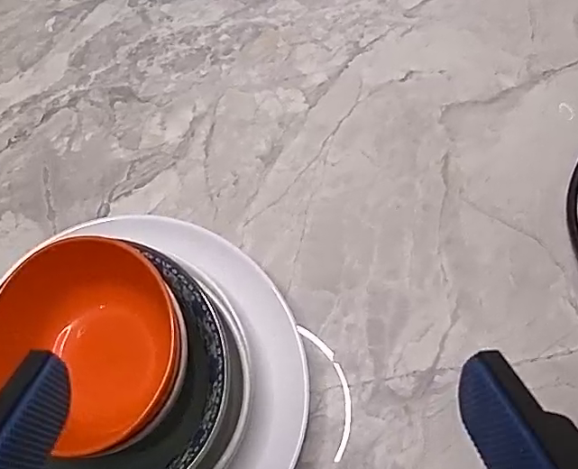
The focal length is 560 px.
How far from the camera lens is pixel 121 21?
0.465m

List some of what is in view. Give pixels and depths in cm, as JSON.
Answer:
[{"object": "white plate", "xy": [261, 394], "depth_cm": 30.2}]

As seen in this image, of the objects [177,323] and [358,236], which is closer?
[177,323]

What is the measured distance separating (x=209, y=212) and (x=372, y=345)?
0.463ft

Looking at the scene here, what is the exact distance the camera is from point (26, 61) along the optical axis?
1.482ft

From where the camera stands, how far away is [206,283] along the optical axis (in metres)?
0.325

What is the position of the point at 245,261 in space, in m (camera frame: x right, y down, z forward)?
(-0.026, 0.016, 0.333)

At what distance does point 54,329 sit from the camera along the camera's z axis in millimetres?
286

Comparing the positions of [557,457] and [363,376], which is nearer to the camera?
[557,457]

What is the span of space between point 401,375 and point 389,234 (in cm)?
9.4

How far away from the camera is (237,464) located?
0.938 feet

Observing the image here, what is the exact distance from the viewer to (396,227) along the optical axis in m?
0.364

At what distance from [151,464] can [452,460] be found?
0.171 meters

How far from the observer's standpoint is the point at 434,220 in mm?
365

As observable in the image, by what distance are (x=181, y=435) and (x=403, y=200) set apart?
21.5 centimetres

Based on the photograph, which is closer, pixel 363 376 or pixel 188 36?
pixel 363 376

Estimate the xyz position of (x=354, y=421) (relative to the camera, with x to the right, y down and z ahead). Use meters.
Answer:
(0.039, 0.110, 0.311)

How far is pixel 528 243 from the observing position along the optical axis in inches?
13.95
